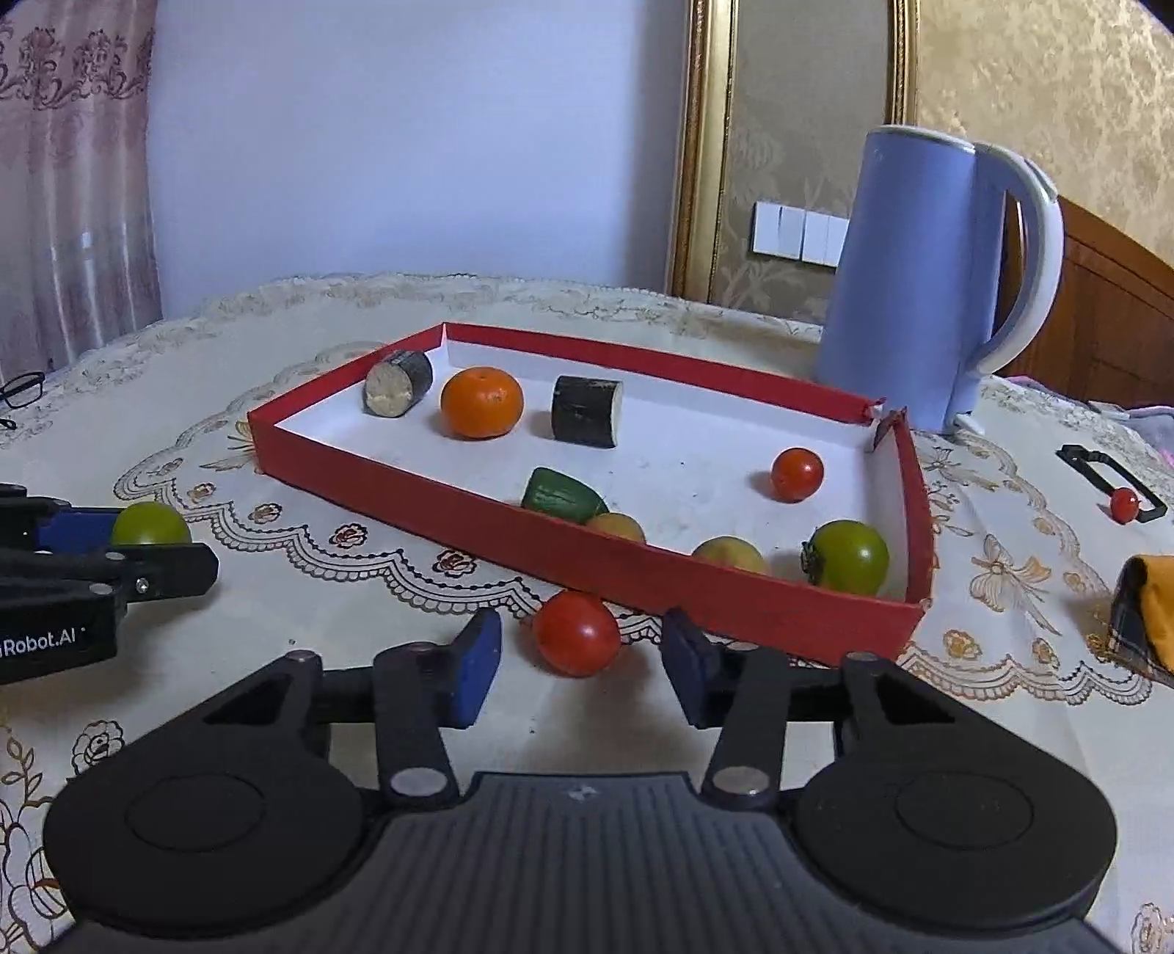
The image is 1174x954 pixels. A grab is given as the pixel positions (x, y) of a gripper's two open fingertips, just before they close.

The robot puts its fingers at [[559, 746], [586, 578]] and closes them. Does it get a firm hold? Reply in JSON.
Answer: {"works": false, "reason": "blocked"}

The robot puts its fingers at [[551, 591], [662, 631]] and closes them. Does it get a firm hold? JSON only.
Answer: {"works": false, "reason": "slips"}

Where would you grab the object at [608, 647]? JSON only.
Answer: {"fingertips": [[519, 626], [635, 676]]}

